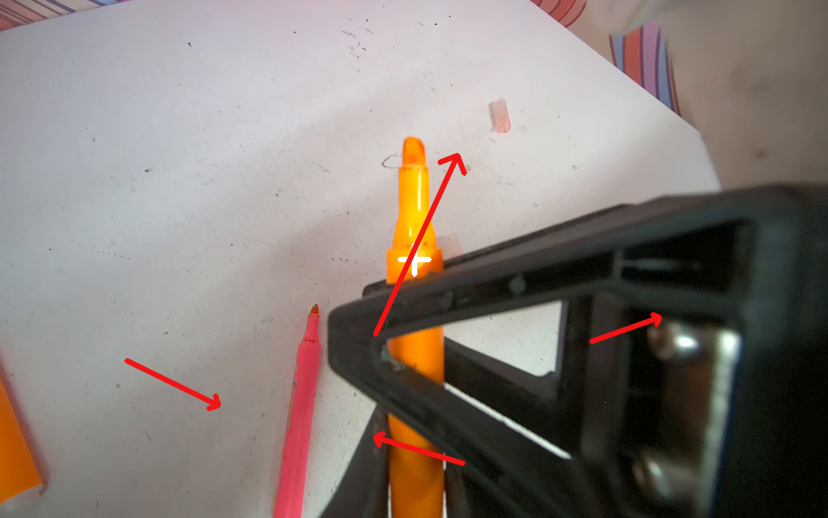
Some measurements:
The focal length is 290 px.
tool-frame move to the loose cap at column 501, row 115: 3.9 inches to the right, then 2.8 inches up, then 11.7 inches forward
